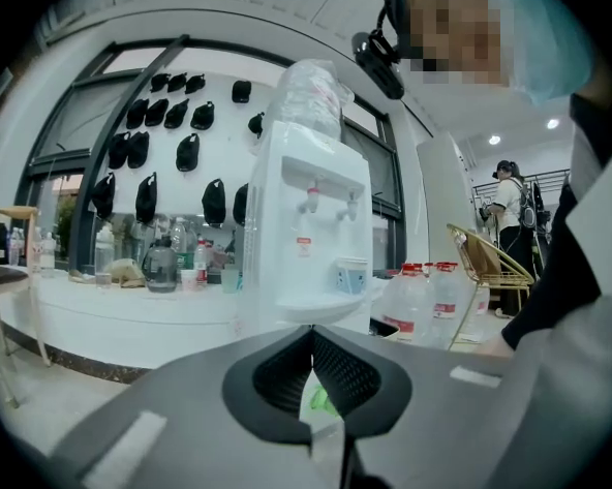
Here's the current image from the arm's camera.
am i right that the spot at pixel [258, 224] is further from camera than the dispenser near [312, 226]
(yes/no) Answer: no
